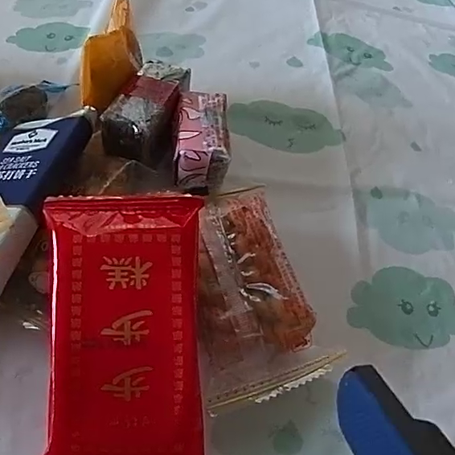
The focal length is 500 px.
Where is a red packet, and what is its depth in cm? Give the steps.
Location: (125, 407)
Endpoints: (51, 338), (196, 338)
Size in pixels = 196 - 51 = 145 px
Physical size ≈ 5.1 cm
Depth = focal length × physical size / size in pixels = 500 × 5.1 / 145 = 17.6 cm
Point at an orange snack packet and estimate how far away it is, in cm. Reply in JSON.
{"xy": [112, 55], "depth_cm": 23.9}
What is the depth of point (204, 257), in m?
0.201
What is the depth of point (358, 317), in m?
0.207
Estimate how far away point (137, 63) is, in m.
0.258
